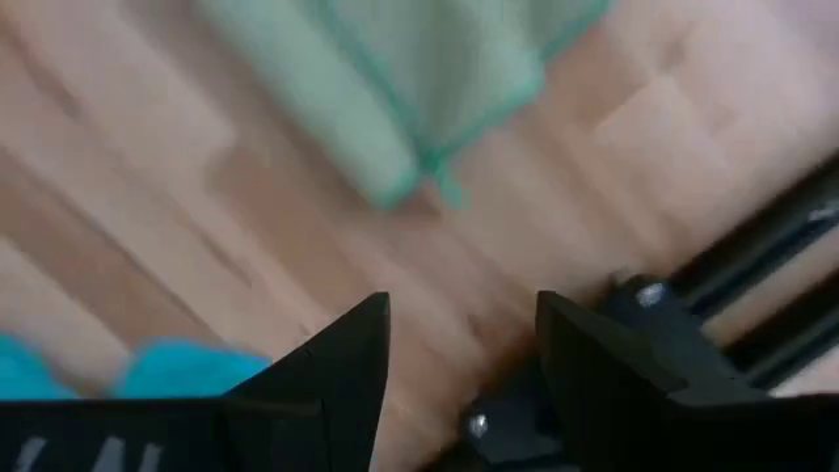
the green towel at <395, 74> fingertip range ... 5.3 in
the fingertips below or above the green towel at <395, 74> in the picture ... below
